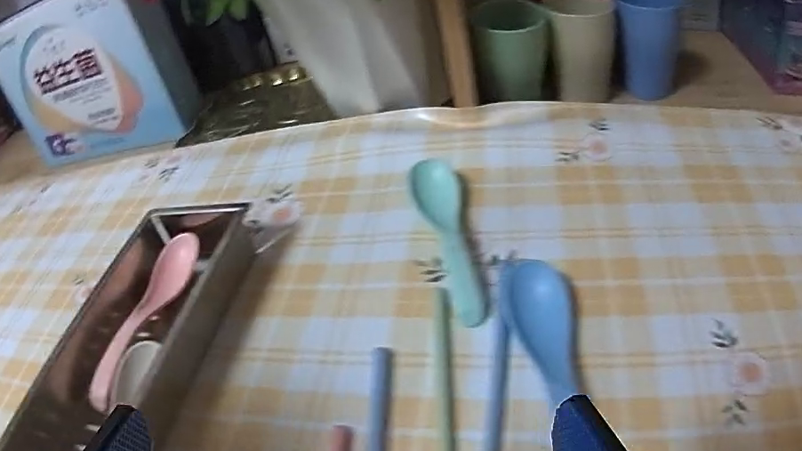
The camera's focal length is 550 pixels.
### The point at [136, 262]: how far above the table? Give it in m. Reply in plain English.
Its height is 0.027 m.

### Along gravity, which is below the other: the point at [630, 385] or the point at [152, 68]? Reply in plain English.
It's the point at [630, 385].

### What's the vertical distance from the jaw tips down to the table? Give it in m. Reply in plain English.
The drop is 0.135 m.

